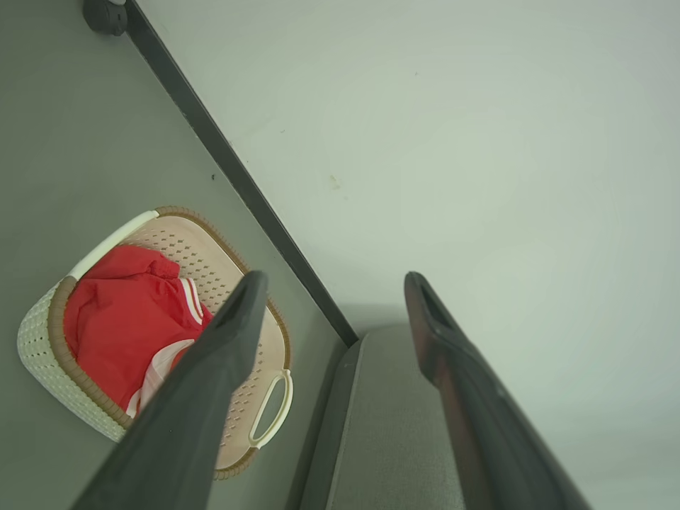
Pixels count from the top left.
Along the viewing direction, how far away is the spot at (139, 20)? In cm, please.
around 55.4 cm
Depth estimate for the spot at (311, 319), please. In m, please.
around 0.840 m
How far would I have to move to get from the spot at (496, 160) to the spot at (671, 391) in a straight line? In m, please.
around 0.706 m
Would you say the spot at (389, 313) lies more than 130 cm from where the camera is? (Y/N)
N
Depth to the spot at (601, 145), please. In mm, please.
around 533 mm
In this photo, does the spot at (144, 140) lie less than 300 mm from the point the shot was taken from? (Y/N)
N
